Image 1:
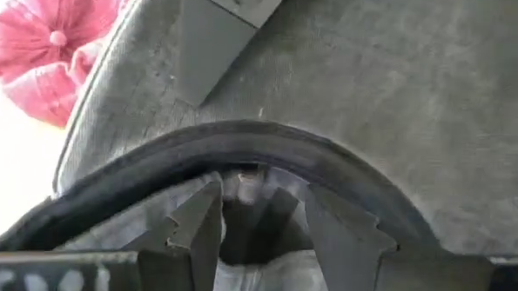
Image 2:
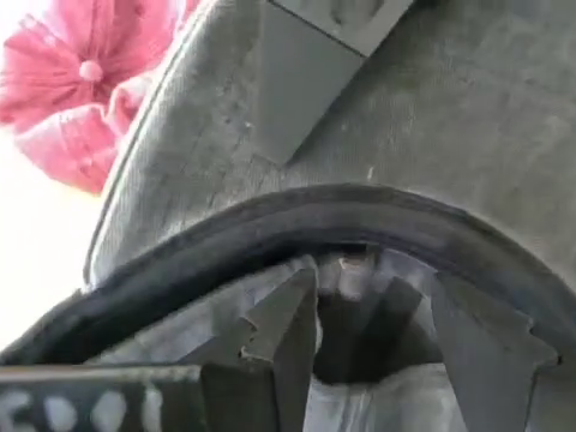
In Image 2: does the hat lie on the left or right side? left
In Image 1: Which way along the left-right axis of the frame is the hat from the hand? left
